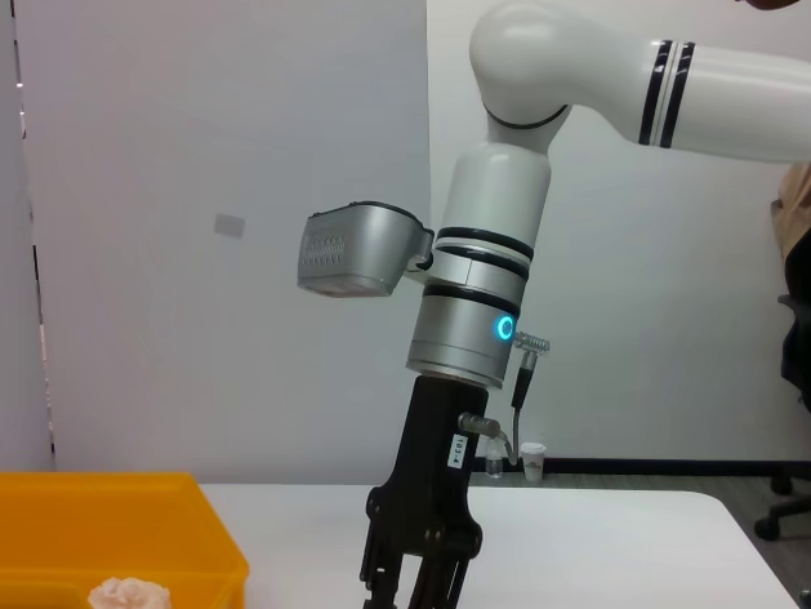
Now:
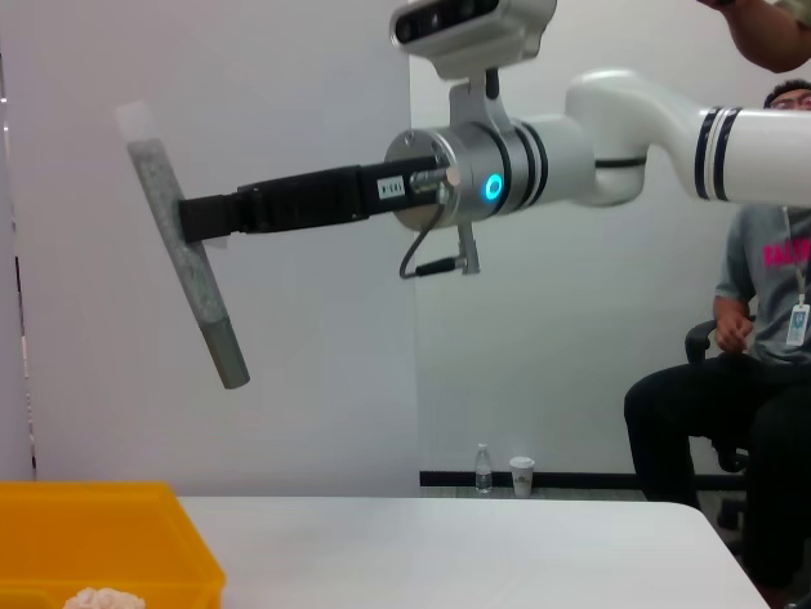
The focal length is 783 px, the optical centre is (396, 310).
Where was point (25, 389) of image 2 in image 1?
[43, 376]
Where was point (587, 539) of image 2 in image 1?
[607, 529]
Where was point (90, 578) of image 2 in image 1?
[115, 568]
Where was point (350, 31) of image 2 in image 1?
[368, 16]
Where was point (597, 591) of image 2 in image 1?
[618, 581]
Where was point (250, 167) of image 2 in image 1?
[267, 154]
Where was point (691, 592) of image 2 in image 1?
[713, 583]
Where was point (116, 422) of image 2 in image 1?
[135, 410]
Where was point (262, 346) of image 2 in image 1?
[279, 334]
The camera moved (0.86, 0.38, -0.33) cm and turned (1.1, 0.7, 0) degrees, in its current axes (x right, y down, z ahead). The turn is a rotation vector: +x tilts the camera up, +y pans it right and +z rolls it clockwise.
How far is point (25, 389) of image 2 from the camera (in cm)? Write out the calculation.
Same point in image 1: (43, 376)
Lens distortion: small
With the camera's turn undone = (43, 376) rotated by (-1.1, -0.7, 0) degrees = (31, 392)
Parallax in x = 31 − 25 = 6 px, too small to triangulate
Estimated depth ≈ 80.8 cm
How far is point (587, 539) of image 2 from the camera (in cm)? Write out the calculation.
Same point in image 1: (607, 529)
Lens distortion: small
With the camera's turn undone = (607, 529) rotated by (-1.1, -0.7, 0) degrees = (598, 545)
Parallax in x = 598 − 587 = 11 px
Pixels from centre = 598 − 396 = 202 px
Depth = (focal length × move right − pixels from centre × move ahead) ÷ parallax = (783 × 0.86 − 202 × (-0.33)) ÷ 11 = (673.38 − (-66.66)) ÷ 11 = 740.04 ÷ 11 = 67.3 cm
